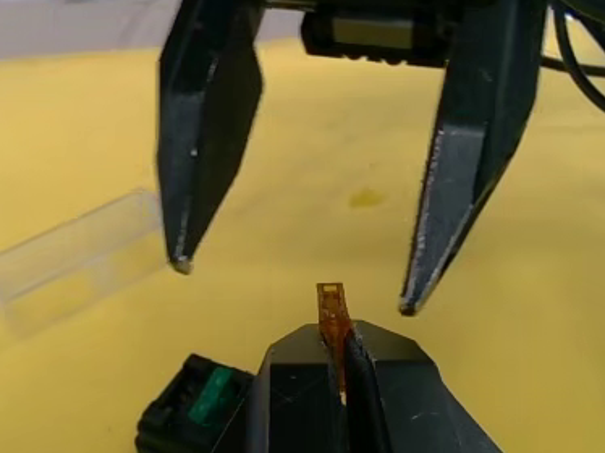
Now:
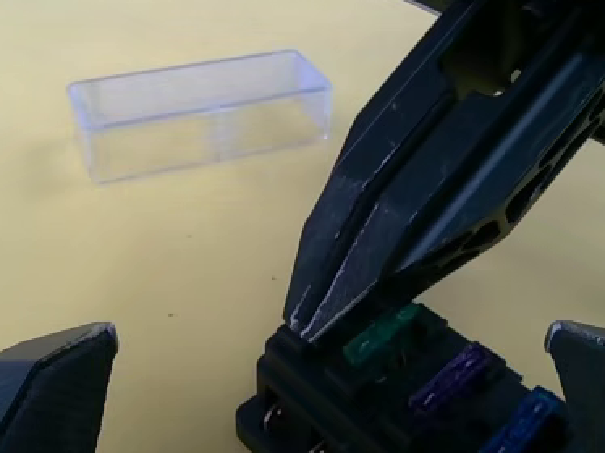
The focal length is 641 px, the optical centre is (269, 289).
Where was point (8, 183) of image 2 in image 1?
out of view
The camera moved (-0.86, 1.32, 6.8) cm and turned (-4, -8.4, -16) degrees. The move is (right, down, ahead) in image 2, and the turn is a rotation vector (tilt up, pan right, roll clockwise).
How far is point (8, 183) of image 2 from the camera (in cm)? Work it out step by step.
Match in image 1: out of view, so can't triangulate
Estimated depth ≈ 21.5 cm
